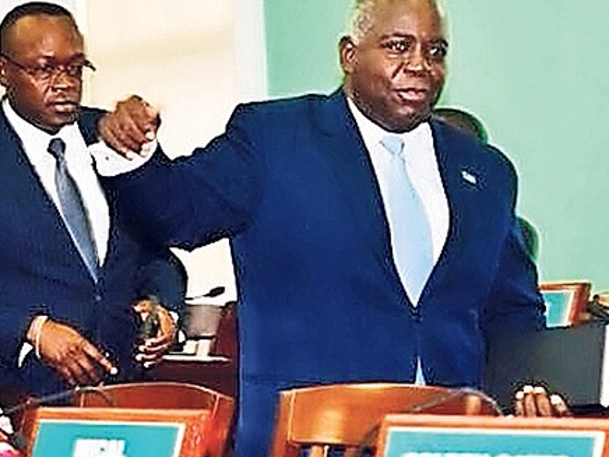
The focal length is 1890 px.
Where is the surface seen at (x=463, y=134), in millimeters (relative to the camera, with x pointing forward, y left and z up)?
(3055, -255, 150)

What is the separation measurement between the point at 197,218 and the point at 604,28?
9.94 ft

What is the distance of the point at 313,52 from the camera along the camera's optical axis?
245 inches

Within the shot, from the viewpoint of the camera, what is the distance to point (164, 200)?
275 centimetres

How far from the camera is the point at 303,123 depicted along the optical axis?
2.87 metres

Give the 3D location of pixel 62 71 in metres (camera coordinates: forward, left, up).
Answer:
(3.41, 0.44, 0.28)

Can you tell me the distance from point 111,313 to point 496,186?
923mm

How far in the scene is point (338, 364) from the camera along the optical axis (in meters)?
2.80

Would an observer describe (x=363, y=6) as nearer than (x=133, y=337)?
Yes

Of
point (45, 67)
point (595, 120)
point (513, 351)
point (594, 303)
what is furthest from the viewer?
point (595, 120)

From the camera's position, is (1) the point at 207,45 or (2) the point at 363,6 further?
(1) the point at 207,45

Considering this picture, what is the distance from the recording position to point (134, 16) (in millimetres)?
6486

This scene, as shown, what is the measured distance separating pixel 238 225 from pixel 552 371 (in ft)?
1.89

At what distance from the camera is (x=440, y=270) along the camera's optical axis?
2833 mm

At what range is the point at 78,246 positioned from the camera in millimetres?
3518

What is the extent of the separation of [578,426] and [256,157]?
1350 millimetres

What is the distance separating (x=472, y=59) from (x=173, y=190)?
10.5 feet

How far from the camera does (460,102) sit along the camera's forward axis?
585 cm

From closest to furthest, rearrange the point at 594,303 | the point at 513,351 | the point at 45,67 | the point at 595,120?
the point at 513,351 < the point at 45,67 < the point at 594,303 < the point at 595,120

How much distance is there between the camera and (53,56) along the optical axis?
339cm

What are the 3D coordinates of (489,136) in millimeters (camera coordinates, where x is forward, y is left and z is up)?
(5776, -562, 280)

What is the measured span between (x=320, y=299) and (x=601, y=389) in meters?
0.55

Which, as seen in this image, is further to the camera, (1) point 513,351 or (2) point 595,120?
(2) point 595,120
